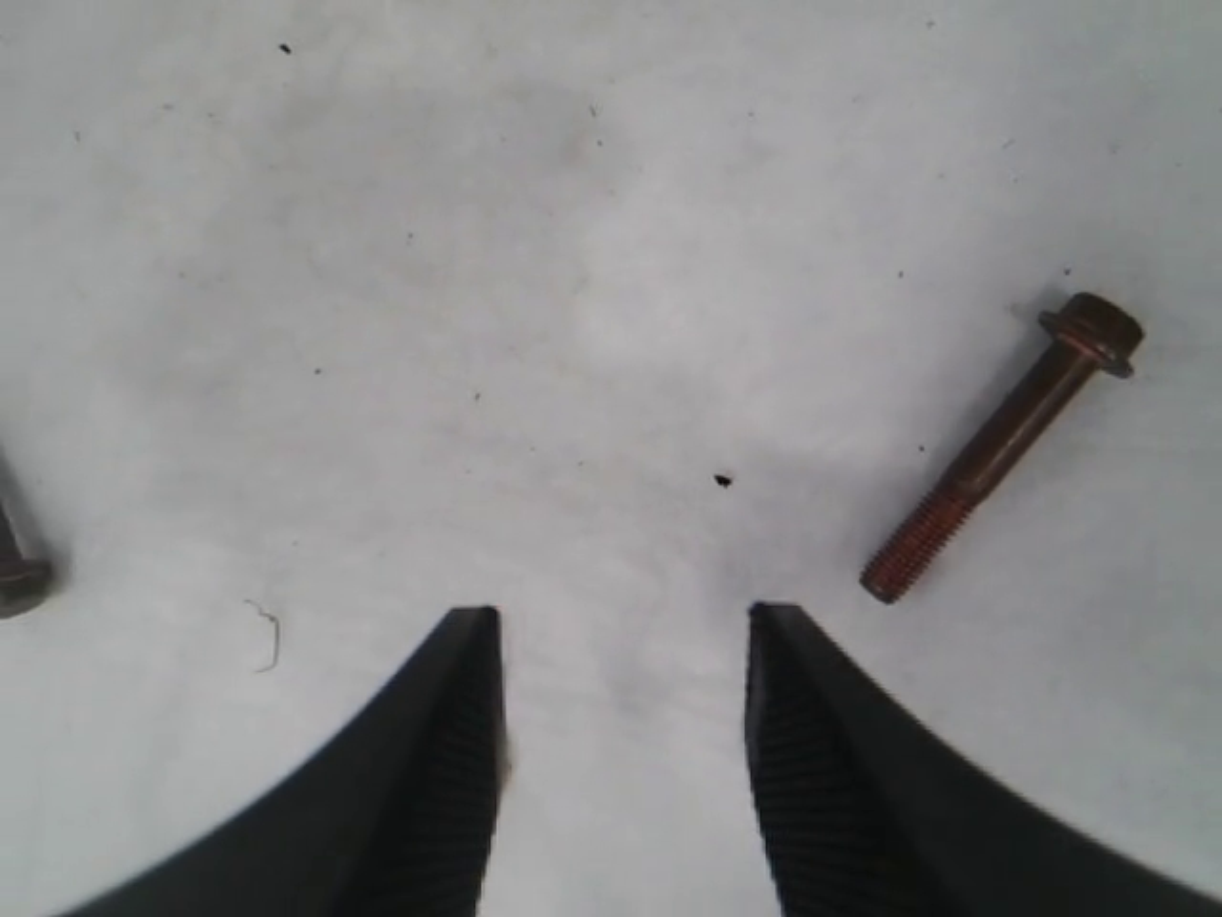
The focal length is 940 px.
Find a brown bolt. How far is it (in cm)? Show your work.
Location: (1005, 444)
Edges: (886, 539), (1121, 309)
Apparent span = sqrt((1121 - 886)^2 + (539 - 309)^2) = 329 px
True span: about 6.5 cm
Depth = focal length * true span / apparent span = 940 * 6.5 / 329 = 18.6 cm
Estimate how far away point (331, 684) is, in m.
0.235
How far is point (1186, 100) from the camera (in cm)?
19.6
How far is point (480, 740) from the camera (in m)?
0.102
